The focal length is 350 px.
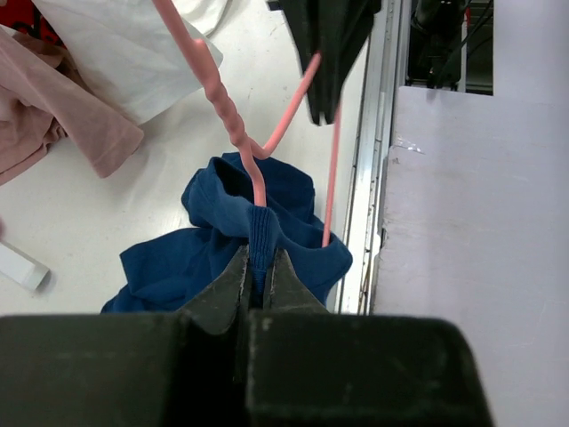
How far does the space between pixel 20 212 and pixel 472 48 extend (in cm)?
67.2

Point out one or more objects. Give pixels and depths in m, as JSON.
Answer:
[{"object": "t-shirt", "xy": [222, 253], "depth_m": 0.343}]

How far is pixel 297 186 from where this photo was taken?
15.54 inches

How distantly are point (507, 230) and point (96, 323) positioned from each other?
1.537 ft

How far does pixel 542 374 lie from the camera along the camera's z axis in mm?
361

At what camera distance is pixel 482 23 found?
0.48 meters

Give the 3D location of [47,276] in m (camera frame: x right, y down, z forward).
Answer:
(-0.301, 0.078, 0.452)

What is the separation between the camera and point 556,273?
0.39 meters

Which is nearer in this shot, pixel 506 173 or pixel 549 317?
pixel 549 317

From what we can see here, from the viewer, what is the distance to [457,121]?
449mm

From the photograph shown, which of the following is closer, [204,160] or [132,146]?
[132,146]

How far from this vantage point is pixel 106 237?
0.46 meters

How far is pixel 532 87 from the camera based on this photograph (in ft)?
1.49

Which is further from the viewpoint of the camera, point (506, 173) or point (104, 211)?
point (104, 211)

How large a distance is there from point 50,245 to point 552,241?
0.62 m

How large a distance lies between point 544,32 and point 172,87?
505 millimetres

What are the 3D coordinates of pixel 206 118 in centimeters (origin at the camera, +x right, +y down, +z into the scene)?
(-10.0, -13.8, 49.2)

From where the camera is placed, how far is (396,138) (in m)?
0.45
